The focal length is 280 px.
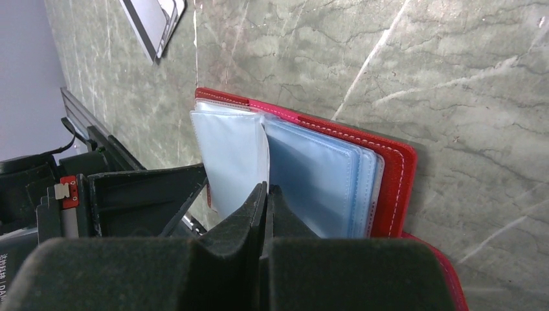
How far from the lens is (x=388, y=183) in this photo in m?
0.118

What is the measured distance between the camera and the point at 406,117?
0.109 m

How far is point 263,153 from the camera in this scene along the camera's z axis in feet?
0.551

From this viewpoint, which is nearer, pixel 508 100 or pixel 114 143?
pixel 508 100

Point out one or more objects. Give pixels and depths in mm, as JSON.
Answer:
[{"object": "spare silver cards", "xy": [155, 19], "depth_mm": 217}]

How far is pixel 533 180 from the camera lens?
0.087m

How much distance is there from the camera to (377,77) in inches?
4.42

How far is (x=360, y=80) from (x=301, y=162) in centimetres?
5.2

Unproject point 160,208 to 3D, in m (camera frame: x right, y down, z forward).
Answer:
(-0.085, 0.039, 0.201)

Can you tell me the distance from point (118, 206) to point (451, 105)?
0.196 m

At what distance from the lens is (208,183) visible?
9.04 inches

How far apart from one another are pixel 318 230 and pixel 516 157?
9.1cm

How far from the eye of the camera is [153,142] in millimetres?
308

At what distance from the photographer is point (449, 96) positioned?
96mm

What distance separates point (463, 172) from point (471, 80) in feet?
0.106

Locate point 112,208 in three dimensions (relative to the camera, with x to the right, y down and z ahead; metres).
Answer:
(-0.109, 0.036, 0.183)

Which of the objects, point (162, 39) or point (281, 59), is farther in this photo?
point (162, 39)

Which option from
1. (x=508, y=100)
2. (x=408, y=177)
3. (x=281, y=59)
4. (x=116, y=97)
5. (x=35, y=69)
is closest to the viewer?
(x=508, y=100)
